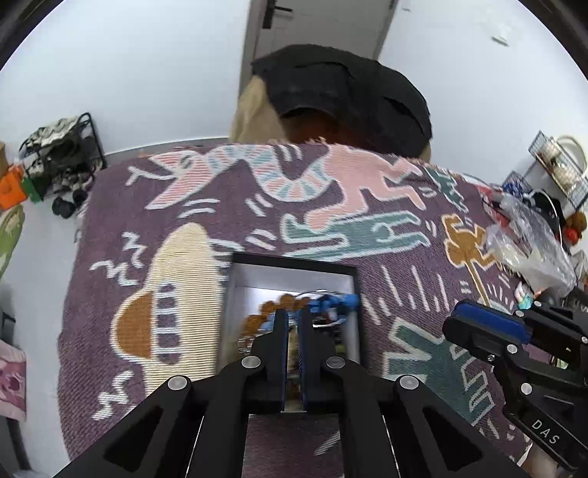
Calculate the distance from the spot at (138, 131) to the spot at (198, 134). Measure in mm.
Looks like 445 millimeters.
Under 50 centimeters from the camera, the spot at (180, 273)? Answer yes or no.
yes
